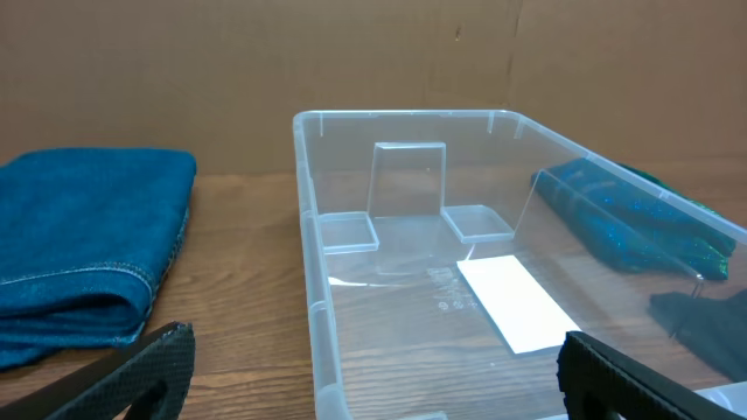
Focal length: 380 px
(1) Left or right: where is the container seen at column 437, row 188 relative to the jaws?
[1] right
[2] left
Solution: [1]
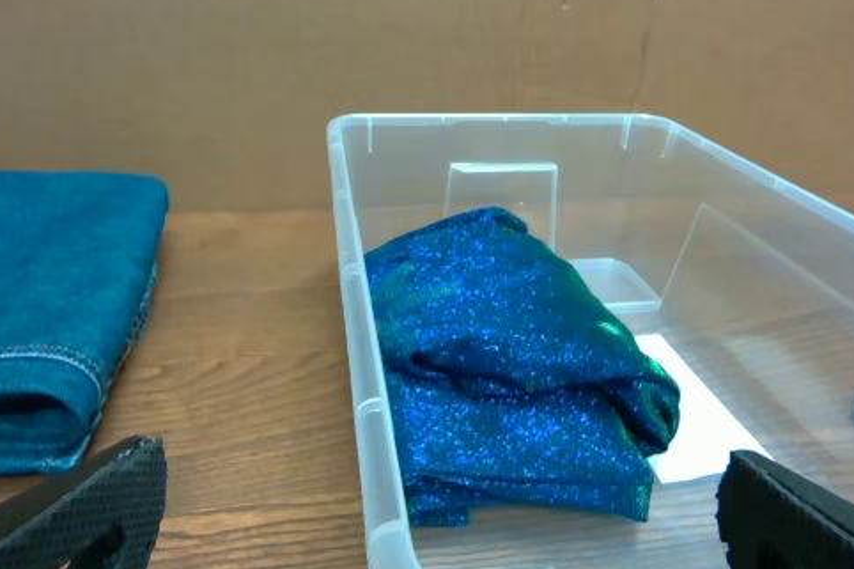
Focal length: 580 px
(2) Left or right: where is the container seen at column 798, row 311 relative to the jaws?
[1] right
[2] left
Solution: [1]
